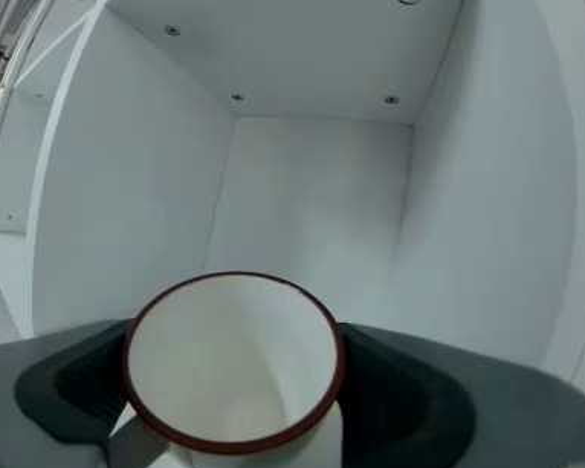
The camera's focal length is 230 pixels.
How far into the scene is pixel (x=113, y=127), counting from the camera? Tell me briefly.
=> Looking through the camera, pixel (x=113, y=127) is about 5.8 inches away.
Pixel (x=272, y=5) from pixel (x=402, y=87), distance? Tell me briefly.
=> From pixel (x=272, y=5) to pixel (x=402, y=87) it is 6.0 inches.
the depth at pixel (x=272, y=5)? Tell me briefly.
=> The image puts pixel (x=272, y=5) at a depth of 5.1 inches.
